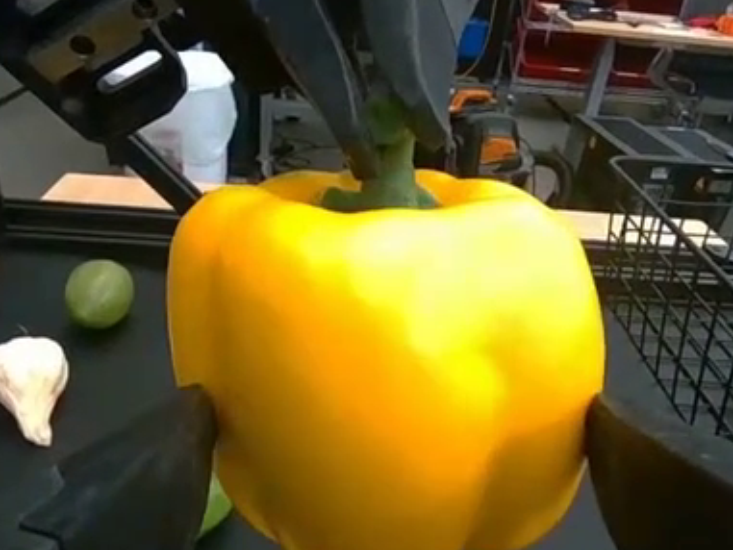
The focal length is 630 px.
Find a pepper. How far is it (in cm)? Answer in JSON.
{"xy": [381, 362], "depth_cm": 8.7}
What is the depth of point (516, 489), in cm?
9.9
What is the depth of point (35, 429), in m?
0.364
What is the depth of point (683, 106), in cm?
330.4
